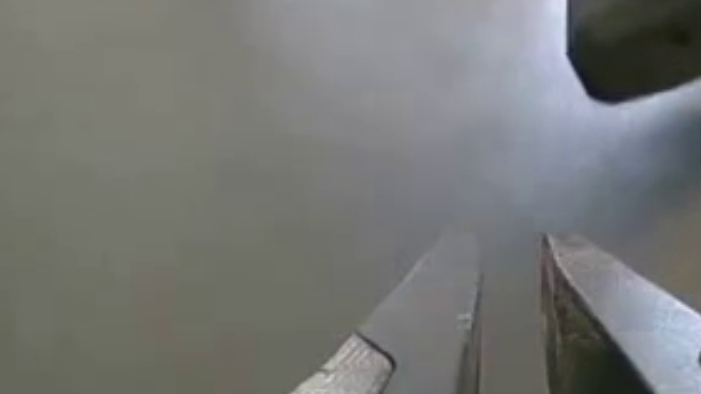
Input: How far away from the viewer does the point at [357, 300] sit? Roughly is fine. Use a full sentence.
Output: Relative to the camera, the point at [357, 300] sits at a depth of 22 centimeters.
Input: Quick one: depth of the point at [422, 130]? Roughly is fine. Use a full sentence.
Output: Measured from the camera, the point at [422, 130] is 27 centimeters away.
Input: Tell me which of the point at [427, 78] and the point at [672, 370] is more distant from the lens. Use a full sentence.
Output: Between the point at [427, 78] and the point at [672, 370], the more distant from the lens is the point at [427, 78].
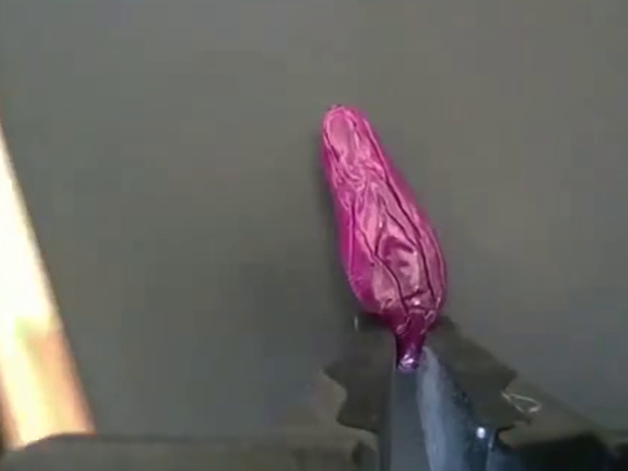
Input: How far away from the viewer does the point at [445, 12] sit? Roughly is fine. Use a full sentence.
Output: Relative to the camera, the point at [445, 12] sits at a depth of 12 centimeters.
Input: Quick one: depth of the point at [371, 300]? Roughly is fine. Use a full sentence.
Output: Measured from the camera, the point at [371, 300] is 10 centimeters away.
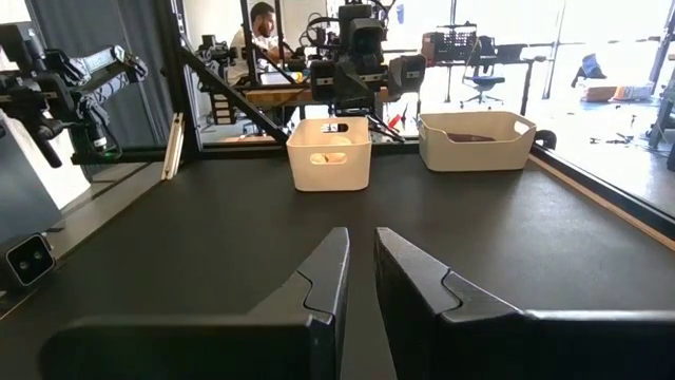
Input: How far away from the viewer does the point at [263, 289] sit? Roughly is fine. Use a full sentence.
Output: Relative to the camera, the point at [263, 289] sits at a depth of 34 centimeters.
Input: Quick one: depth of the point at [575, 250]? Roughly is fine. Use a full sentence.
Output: Measured from the camera, the point at [575, 250] is 36 centimeters away.
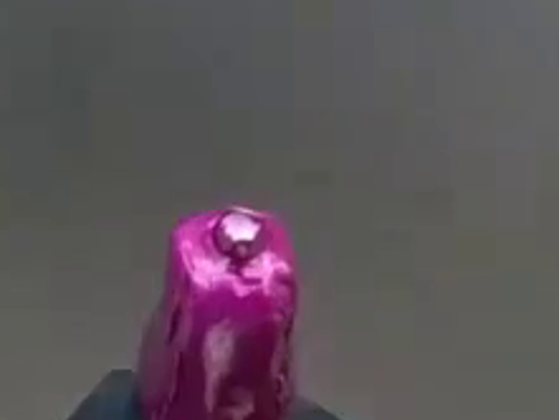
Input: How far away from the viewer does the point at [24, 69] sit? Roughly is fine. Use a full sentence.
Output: Relative to the camera, the point at [24, 69] sits at a depth of 15 centimeters.
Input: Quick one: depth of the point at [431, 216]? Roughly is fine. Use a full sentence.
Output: Measured from the camera, the point at [431, 216] is 17 centimeters away.
